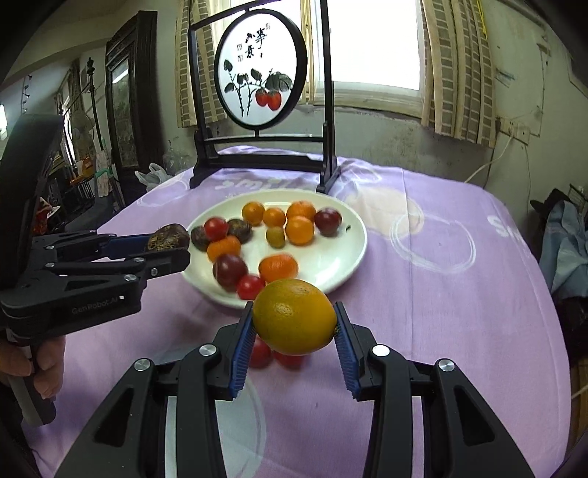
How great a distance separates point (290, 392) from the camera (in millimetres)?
168

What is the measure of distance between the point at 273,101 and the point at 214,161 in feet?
0.824

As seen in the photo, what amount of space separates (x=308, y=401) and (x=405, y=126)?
1.059 metres

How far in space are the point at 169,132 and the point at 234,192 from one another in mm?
1344

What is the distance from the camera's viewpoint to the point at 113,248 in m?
0.141

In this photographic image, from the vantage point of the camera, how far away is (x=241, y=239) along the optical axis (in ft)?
1.025

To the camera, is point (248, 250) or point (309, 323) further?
point (248, 250)

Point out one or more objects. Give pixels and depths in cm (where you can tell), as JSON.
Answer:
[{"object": "window", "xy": [371, 48]}, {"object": "orange", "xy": [294, 316], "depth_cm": 9.6}, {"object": "painted screen", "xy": [260, 74], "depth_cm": 35.8}]

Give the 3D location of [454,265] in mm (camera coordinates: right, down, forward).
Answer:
(220, 20, 258)

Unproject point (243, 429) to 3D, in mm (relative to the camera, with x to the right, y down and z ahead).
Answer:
(-42, 147, 141)

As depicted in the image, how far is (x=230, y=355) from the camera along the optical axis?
0.246ft

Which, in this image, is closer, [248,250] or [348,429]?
[348,429]

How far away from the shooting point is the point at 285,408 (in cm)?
15.6

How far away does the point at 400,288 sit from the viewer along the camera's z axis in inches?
9.74

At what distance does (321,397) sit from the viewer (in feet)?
0.535

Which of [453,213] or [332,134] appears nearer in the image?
[453,213]

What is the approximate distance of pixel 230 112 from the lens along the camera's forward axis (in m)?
0.476

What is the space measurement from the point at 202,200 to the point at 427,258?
1.411ft
